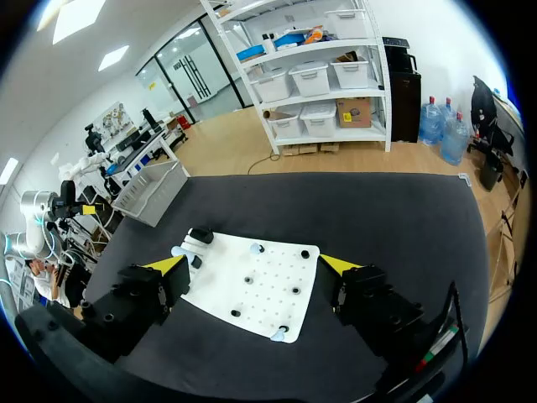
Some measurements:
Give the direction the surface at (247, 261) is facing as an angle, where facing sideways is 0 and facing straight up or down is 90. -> 89°.
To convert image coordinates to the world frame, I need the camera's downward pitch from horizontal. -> 45°.
